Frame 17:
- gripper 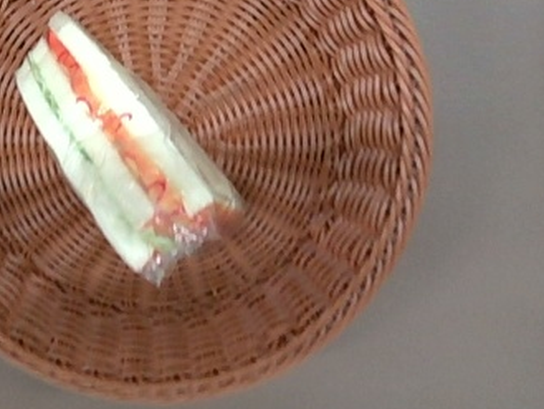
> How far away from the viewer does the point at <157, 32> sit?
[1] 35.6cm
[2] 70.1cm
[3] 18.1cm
[1] 35.6cm
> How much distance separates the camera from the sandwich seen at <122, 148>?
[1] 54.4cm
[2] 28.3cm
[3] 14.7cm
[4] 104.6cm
[2] 28.3cm
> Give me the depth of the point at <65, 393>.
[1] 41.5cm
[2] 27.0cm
[1] 41.5cm
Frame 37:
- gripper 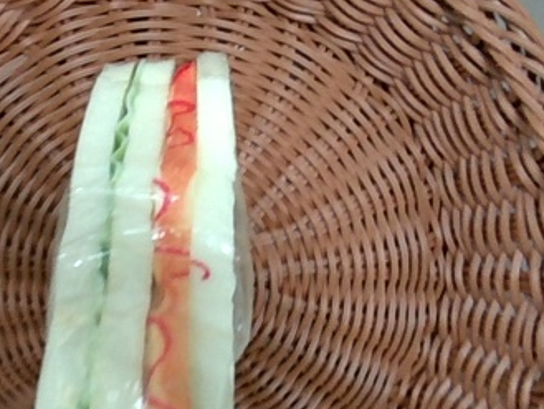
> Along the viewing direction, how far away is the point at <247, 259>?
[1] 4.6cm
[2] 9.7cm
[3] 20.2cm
[3] 20.2cm
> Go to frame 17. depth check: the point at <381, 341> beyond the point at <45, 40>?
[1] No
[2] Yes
[2] Yes
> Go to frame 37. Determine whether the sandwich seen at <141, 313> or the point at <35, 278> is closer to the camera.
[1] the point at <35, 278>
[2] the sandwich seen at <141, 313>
[2] the sandwich seen at <141, 313>
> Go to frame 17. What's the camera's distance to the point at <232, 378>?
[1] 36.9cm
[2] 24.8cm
[1] 36.9cm
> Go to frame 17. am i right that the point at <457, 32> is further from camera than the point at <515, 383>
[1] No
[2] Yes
[1] No
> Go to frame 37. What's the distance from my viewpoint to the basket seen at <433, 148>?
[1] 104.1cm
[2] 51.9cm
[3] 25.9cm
[3] 25.9cm
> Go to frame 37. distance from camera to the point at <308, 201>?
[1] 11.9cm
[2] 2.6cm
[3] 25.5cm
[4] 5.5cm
[3] 25.5cm
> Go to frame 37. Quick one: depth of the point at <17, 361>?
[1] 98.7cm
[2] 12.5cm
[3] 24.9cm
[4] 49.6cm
[3] 24.9cm
